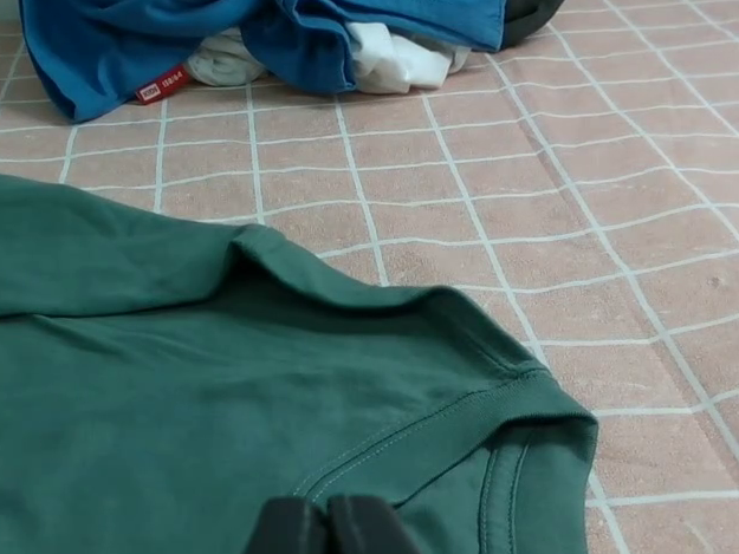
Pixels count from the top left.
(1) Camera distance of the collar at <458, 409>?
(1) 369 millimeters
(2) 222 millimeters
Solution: 1
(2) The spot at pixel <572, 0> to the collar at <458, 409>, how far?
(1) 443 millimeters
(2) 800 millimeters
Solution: 1
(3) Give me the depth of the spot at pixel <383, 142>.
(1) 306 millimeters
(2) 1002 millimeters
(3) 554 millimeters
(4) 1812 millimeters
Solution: 3
